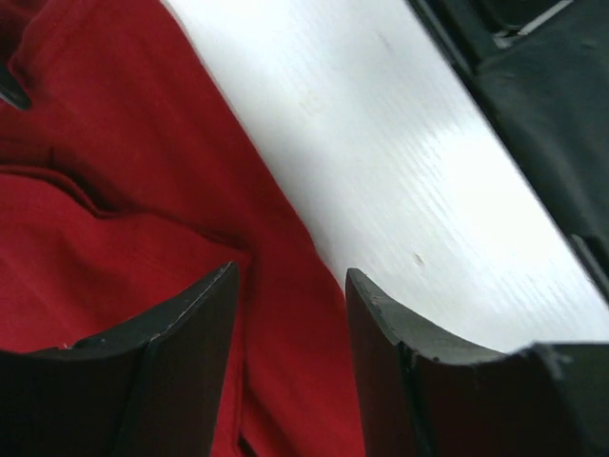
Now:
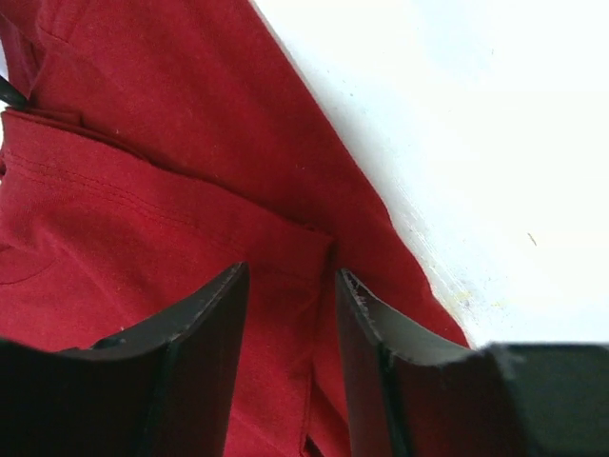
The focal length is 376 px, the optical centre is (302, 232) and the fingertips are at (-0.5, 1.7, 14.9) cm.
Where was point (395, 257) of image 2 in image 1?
[318, 274]
